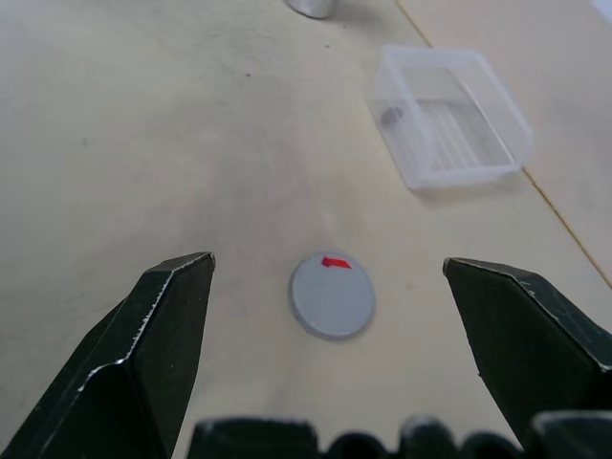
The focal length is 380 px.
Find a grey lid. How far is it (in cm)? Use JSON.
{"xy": [332, 291], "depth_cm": 20.9}
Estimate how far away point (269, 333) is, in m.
0.189
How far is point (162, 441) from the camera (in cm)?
6.5
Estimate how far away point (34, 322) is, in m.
0.160
